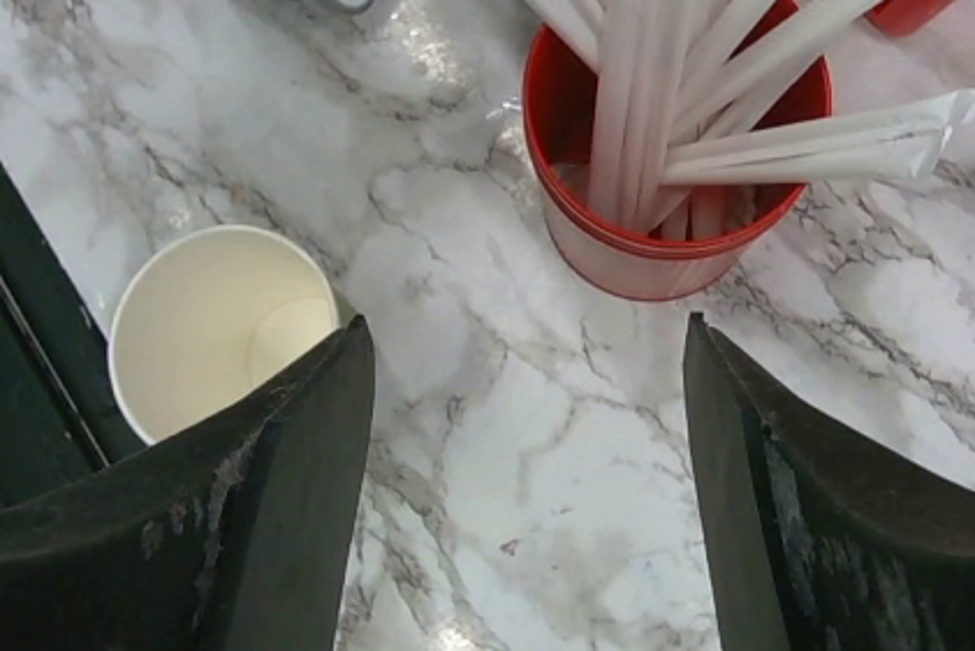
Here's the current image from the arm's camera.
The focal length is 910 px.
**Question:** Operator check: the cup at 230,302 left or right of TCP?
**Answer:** The cup at 230,302? left.

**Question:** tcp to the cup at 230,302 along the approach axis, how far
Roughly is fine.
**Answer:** Close to 15 centimeters.

